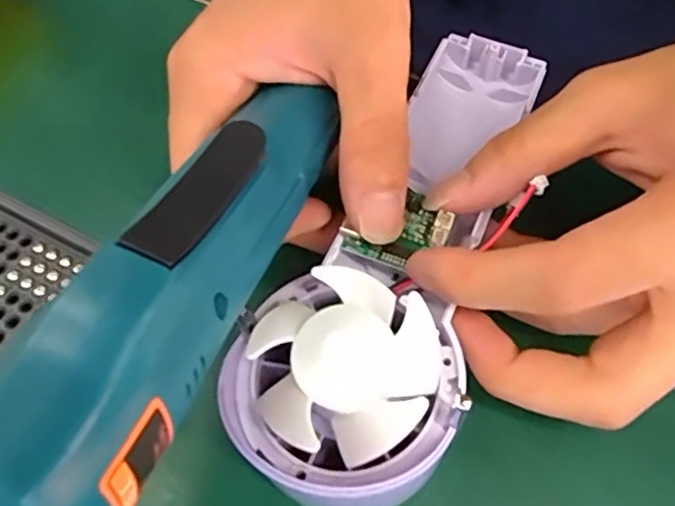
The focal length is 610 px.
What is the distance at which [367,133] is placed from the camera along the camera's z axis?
0.177m

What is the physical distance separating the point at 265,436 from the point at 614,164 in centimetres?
12.5

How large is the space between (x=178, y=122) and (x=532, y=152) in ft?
0.355

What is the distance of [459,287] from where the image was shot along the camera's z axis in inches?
6.54

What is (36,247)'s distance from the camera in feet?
0.716

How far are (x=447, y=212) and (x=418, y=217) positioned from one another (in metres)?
0.011

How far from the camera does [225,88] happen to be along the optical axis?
0.597 ft

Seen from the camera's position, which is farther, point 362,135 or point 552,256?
point 362,135

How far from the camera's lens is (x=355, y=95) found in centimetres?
18.0

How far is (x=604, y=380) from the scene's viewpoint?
159 mm

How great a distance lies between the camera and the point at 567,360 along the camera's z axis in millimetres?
168

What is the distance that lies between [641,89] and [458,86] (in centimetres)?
8.2

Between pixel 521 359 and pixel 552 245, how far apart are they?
37 millimetres

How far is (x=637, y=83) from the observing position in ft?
0.560

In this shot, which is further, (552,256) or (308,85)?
(308,85)

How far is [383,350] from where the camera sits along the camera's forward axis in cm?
16.0

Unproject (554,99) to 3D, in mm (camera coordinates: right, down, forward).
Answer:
(68, -48, 183)

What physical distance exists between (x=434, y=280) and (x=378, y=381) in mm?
33

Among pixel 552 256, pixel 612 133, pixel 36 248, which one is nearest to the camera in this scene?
pixel 552 256

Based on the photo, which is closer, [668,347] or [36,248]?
[668,347]

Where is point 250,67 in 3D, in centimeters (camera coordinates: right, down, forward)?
(-2.6, -5.6, 18.2)

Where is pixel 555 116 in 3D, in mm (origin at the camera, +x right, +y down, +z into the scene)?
(67, -42, 178)

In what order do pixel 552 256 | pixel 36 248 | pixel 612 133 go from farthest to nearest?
1. pixel 36 248
2. pixel 612 133
3. pixel 552 256
